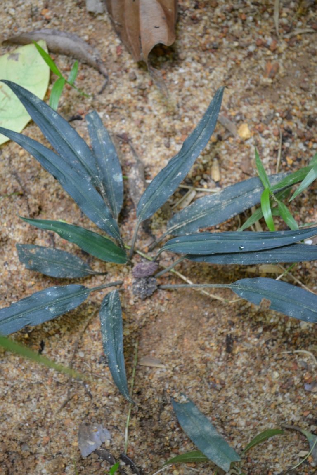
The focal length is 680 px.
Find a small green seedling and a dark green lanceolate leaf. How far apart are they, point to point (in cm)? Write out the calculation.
Small green seedling: at (270, 203), depth ≈ 38.6 cm
Dark green lanceolate leaf: at (179, 162), depth ≈ 37.6 cm
Offset in the image plane ≈ 5.7 cm
Depth offset = 38.6 − 37.6 = 1.0 cm
Straight-line distance = √(offset in the image plane² + depth offset²) = √(5.7² + 1.0²) = 5.8 cm
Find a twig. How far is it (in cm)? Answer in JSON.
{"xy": [279, 152], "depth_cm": 40.7}
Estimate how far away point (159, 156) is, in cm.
40.3
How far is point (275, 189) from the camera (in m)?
0.37
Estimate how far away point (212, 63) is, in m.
0.42
